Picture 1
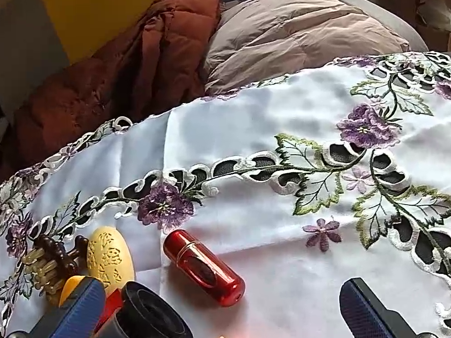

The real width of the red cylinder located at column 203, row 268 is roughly twenty-four millimetres.
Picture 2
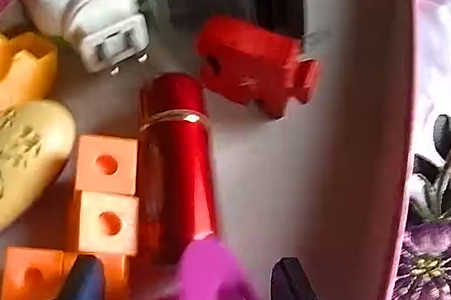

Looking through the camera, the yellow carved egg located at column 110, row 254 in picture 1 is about two hundred twelve millimetres away.
